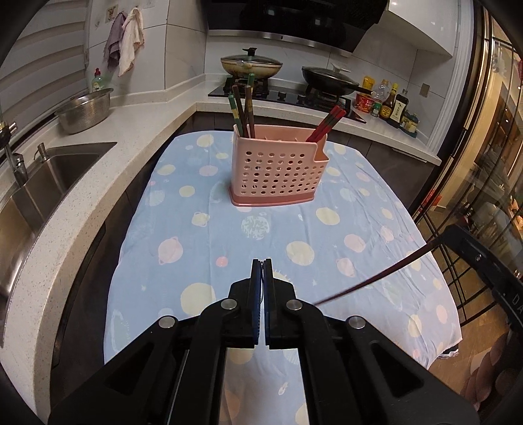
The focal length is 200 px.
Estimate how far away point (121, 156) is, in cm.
37.1
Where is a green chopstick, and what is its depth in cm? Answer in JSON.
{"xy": [231, 96], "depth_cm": 23.7}
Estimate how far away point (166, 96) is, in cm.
67.1
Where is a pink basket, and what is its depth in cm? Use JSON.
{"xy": [277, 168], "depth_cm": 35.2}
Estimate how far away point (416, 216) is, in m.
1.077
